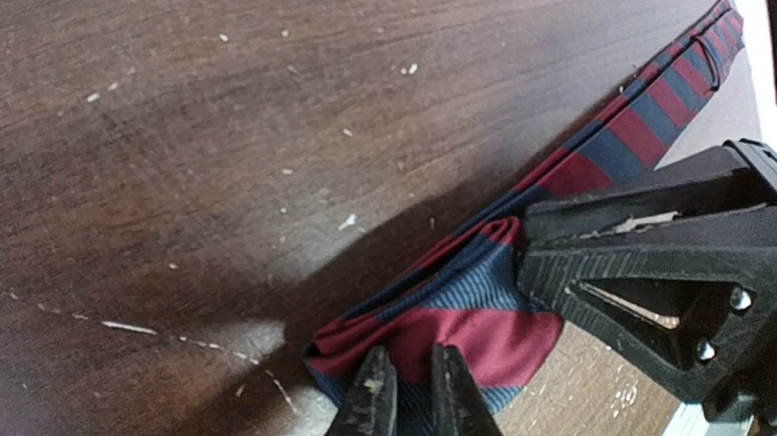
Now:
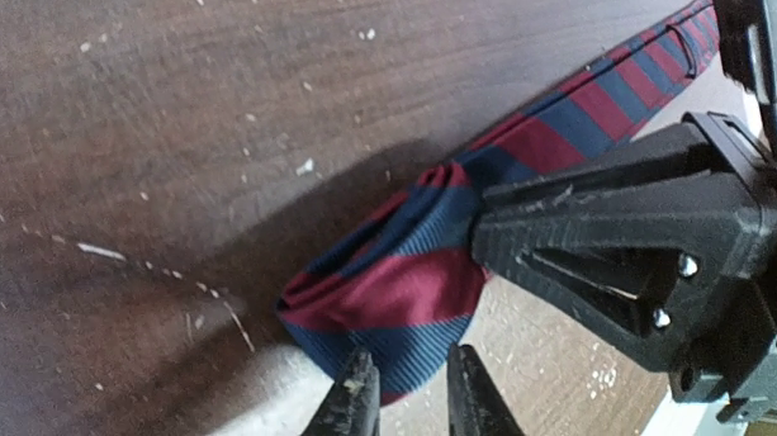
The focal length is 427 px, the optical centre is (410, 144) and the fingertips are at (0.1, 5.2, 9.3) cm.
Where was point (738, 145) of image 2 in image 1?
out of view
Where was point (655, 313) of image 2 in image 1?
[700, 346]
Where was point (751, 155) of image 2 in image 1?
out of view
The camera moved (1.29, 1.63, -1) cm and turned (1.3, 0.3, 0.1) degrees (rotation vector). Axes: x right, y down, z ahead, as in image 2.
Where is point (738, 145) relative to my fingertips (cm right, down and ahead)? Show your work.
In image 1: out of view, so can't triangulate
Estimated depth: about 11.2 cm
Right of the camera: about 10.8 cm
Down from the camera: about 0.0 cm
Offset = (right, down, depth) - fingertips = (10.8, 0.0, 11.2) - (0.1, 5.2, 9.3) = (10.7, -5.2, 1.9) cm
If I closed now, would that point be between the fingertips? no
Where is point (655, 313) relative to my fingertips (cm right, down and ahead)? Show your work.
In image 1: (700, 346)
Lens distortion: too large to triangulate
Estimated depth: about 10.5 cm
Right of the camera: about 7.3 cm
Down from the camera: about 5.0 cm
Offset = (right, down, depth) - fingertips = (7.3, 5.0, 10.5) - (0.1, 5.2, 9.3) = (7.2, -0.2, 1.2) cm
If I closed now, would that point be between the fingertips? no
